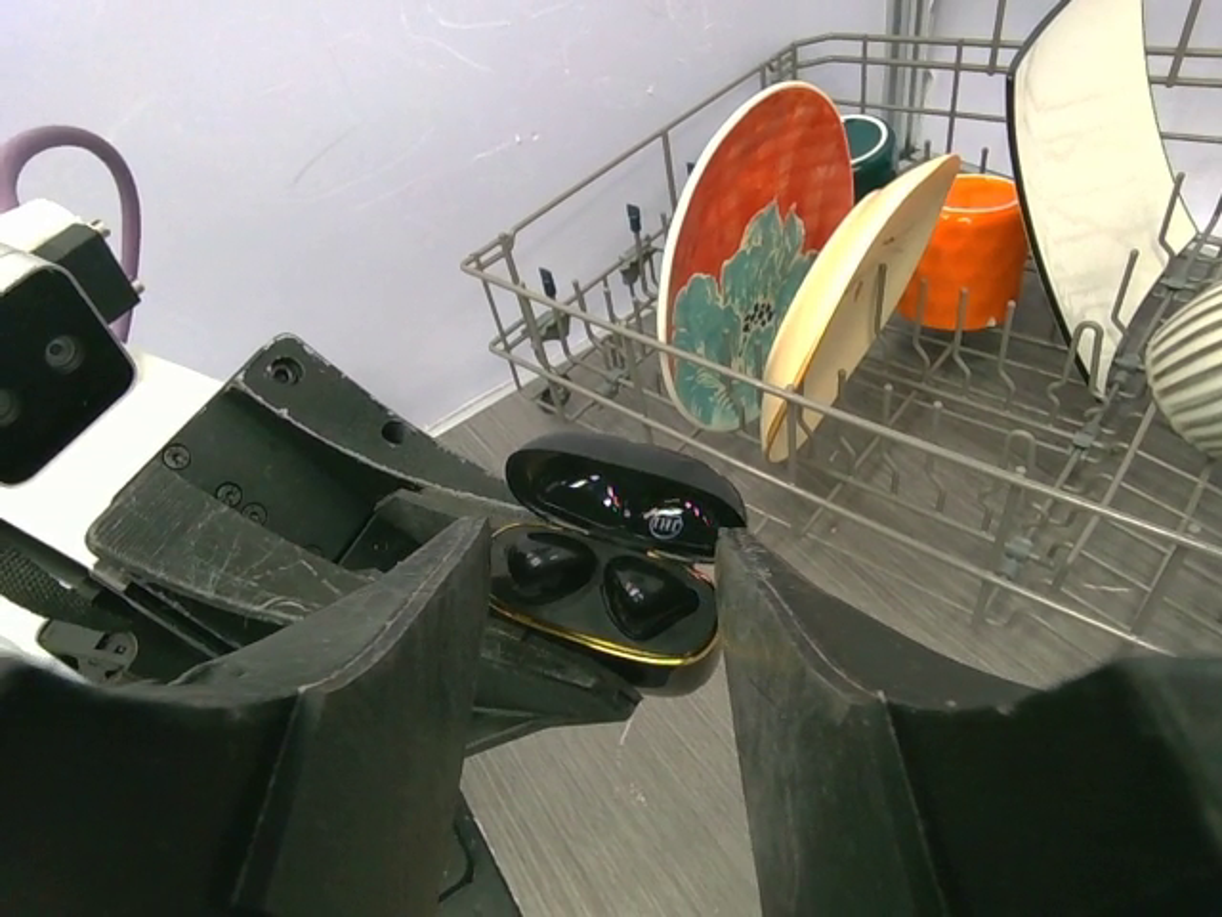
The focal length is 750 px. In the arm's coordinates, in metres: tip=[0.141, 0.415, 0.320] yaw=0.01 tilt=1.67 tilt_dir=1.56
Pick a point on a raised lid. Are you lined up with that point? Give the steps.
Raised lid: at (621, 493)
Spot straight below the gripper: (599, 547)
Offset right in the picture ~ 0.006 m
Offset up in the picture ~ 0.006 m
Picture right, in the arm's axes = (cos(yaw), sin(yaw)) = (cos(0.01), sin(0.01)) = (1.000, 0.010)
Picture up, in the arm's axes = (-sin(yaw), cos(yaw)) = (-0.010, 1.000)
Move = offset right * picture right + offset up * picture up = 0.006 * (1.000, 0.010) + 0.006 * (-0.010, 1.000) = (0.006, 0.006) m
New position = tip + move = (0.141, 0.415) + (0.006, 0.006) = (0.147, 0.421) m
Length of the move = sqrt(0.006**2 + 0.006**2) = 0.008 m
Lined up (within 0.02 m)? 0.008 < 0.02, so yes
